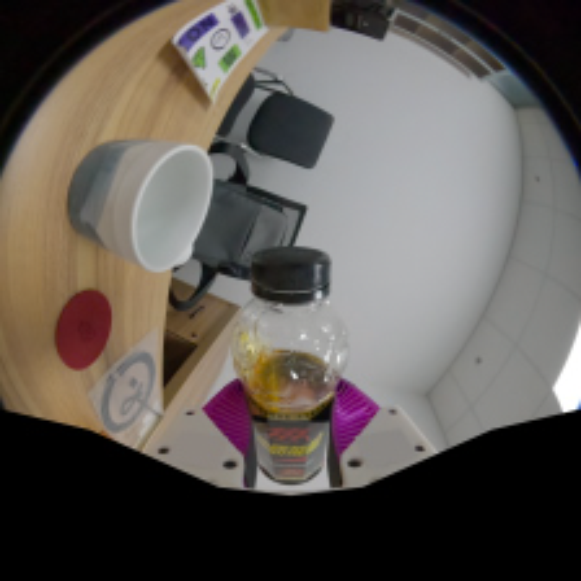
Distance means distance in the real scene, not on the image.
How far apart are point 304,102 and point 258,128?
29.3cm

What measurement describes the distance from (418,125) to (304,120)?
86.8 centimetres

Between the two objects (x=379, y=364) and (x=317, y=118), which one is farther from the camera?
(x=379, y=364)

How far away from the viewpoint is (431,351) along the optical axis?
5.178 ft

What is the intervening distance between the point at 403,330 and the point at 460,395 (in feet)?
2.755

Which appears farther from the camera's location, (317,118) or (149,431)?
(317,118)

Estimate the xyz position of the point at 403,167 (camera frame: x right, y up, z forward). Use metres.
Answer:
(0.719, 0.788, 1.176)

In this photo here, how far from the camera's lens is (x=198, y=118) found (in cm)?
19.5

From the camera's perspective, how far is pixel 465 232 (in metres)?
1.261

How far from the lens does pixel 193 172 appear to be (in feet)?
0.458

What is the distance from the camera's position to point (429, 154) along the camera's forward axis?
1.115 m

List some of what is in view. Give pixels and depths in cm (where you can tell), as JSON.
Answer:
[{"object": "black office chair", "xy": [281, 136], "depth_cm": 93.5}, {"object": "small clear bottle", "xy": [289, 351]}, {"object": "wooden table", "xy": [66, 247]}, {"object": "pale round lid", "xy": [120, 392], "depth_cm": 23.6}, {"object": "red round coaster", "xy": [86, 322]}]

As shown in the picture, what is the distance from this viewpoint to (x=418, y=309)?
1476mm

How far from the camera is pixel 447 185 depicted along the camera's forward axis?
1.171m

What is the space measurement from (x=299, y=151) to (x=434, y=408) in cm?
225.5

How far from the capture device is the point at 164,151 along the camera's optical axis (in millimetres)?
89

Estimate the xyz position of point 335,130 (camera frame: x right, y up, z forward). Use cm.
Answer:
(27.5, 99.1, 114.4)

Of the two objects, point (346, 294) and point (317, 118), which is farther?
point (346, 294)
